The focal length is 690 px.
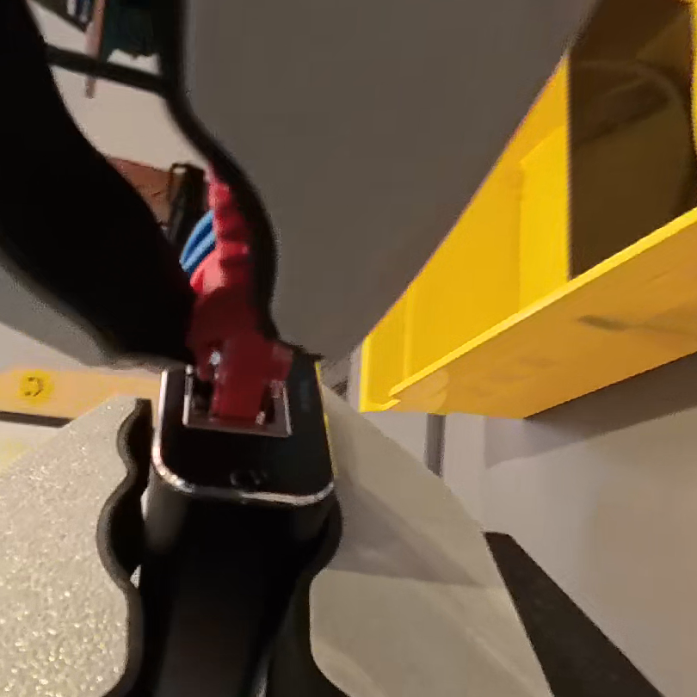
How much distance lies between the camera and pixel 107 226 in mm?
64

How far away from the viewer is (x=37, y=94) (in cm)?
5.6

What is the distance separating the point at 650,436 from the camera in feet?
1.190

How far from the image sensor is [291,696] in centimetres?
7.3

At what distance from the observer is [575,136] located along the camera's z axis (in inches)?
13.58

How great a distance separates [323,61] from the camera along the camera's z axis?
0.139 feet

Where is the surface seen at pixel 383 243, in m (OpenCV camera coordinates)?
(0.002, -0.007, 0.055)

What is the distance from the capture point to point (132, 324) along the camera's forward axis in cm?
6.6

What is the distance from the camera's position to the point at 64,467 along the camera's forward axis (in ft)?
0.318

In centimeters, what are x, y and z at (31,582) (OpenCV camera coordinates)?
(-3.8, 2.8, 7.5)

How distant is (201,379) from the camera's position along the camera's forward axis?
84 millimetres

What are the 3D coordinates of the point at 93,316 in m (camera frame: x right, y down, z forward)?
(-0.023, -0.003, 0.061)
